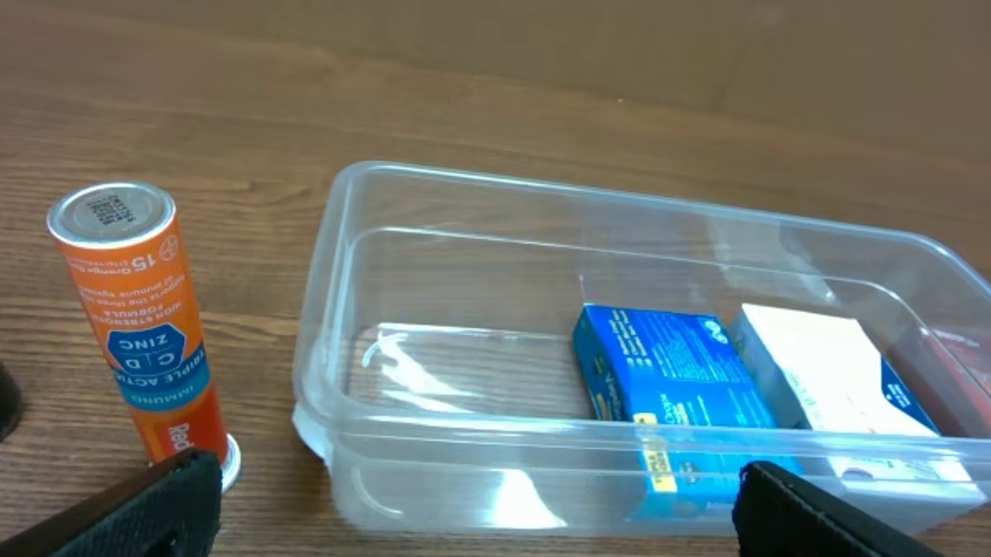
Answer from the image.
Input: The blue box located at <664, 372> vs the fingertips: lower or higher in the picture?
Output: In the picture, the blue box located at <664, 372> appears higher than the fingertips.
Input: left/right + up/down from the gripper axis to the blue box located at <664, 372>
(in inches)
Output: To center the blue box located at <664, 372> on the tool axis, the gripper moves 3.6 in to the right and 3.1 in down.
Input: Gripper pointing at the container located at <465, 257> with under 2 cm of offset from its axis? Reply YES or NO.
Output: NO.
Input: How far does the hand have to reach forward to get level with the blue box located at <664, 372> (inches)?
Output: 5.8 in or so.
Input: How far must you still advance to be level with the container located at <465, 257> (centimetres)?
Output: The container located at <465, 257>: 18.3 cm.
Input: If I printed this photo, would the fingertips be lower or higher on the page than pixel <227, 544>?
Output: In the photo, the fingertips appear higher than pixel <227, 544>.
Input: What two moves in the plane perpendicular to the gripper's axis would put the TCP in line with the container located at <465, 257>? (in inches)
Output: Go 0.2 in to the left and 1.3 in down.
